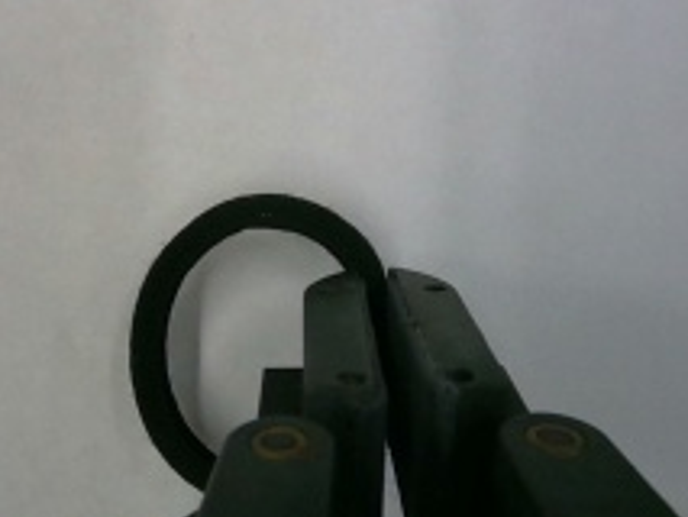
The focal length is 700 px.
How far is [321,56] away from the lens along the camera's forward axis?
119mm

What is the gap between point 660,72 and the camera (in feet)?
0.391

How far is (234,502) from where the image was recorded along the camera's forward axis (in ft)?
0.204

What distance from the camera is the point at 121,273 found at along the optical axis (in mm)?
117

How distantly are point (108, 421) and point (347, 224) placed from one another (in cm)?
5.2

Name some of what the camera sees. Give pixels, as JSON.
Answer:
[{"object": "thin black ring", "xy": [150, 340]}]

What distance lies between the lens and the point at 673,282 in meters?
0.116

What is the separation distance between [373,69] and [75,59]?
0.051 m

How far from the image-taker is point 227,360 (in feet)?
0.379

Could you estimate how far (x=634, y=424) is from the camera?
0.115 metres

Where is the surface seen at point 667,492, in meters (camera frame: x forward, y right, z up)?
(0.115, 0.053, -0.038)

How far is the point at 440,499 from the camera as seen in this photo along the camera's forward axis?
78mm

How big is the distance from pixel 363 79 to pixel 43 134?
0.182 feet

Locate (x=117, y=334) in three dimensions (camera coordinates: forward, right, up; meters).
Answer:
(0.116, -0.038, -0.013)
